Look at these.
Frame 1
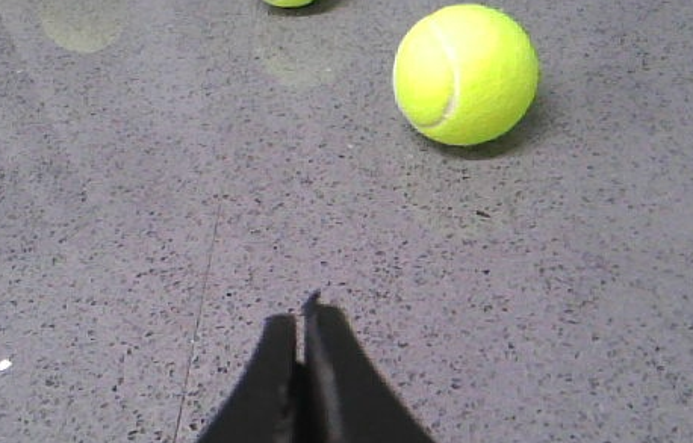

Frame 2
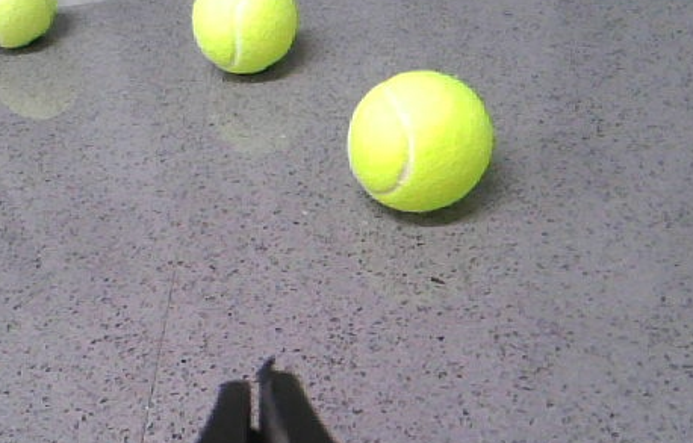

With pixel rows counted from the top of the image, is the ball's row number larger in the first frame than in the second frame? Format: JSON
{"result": "no"}
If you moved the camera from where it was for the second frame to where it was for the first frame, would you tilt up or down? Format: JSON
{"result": "down"}
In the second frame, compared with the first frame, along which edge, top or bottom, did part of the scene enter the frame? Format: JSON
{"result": "top"}
